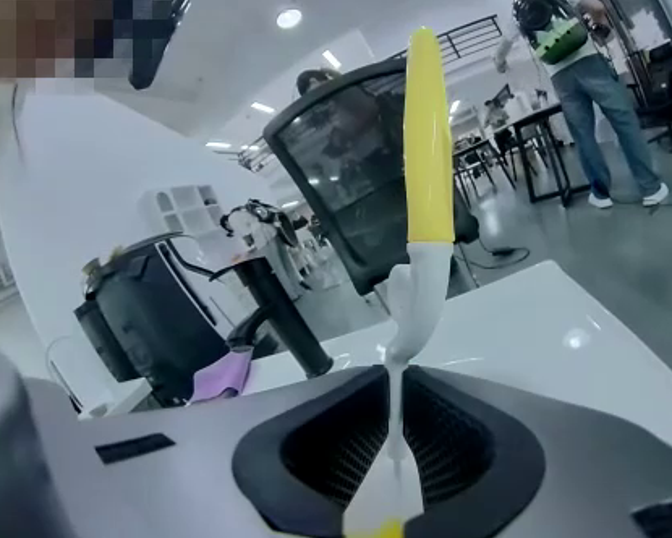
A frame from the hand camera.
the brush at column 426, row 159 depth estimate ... 6.3 cm
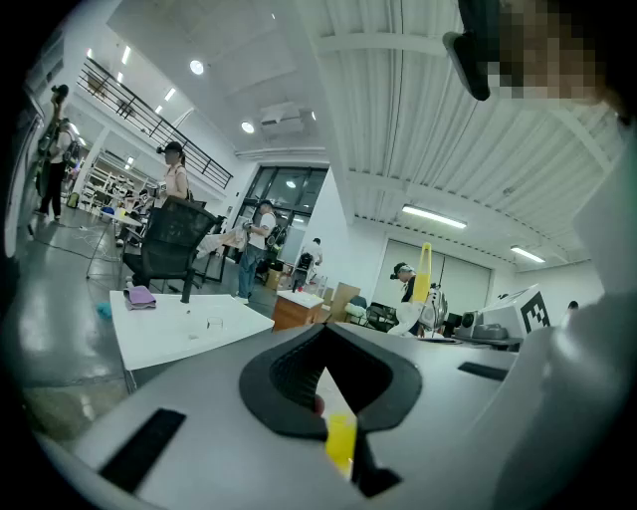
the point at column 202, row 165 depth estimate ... 445.2 cm
